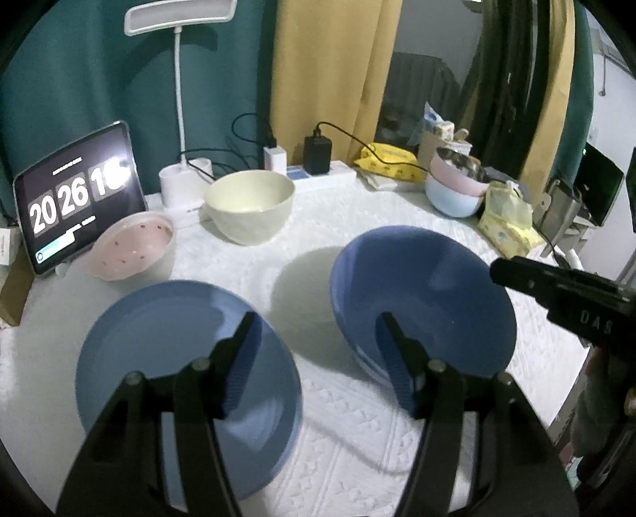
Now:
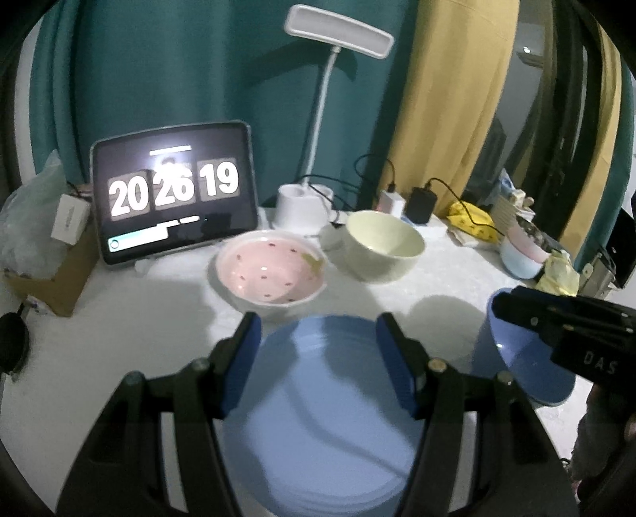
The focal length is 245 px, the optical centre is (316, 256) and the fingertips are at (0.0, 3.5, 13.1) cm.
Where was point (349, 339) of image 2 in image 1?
[179, 303]
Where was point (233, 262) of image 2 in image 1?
[111, 249]
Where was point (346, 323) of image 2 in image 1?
[178, 287]
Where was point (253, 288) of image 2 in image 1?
[132, 269]
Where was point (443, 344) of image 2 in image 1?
[317, 298]
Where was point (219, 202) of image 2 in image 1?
[109, 199]
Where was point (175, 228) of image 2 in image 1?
[79, 231]
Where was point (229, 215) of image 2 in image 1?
[119, 208]
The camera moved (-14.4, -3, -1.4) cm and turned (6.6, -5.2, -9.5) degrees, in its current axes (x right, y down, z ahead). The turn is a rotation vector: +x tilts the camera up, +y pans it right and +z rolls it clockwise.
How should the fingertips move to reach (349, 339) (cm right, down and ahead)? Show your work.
In image 1: (179, 303)
Lens distortion: too large to triangulate
Depth by eye ≈ 22.8 cm
Right of the camera ≈ 3.3 cm
Down from the camera ≈ 8.0 cm
From the fingertips = (right, down, depth) - fingertips = (3.3, 8.0, 22.8) - (0.0, 3.5, 13.1) = (3.3, 4.5, 9.7) cm
Would the fingertips close on that exact spot? no
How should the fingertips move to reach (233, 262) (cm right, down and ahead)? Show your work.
In image 1: (111, 249)
Lens distortion: too large to triangulate
Depth by eye ≈ 27.4 cm
Right of the camera ≈ -9.7 cm
Down from the camera ≈ 0.6 cm
From the fingertips = (right, down, depth) - fingertips = (-9.7, 0.6, 27.4) - (0.0, 3.5, 13.1) = (-9.7, -2.9, 14.3) cm
Would the fingertips close on that exact spot? no
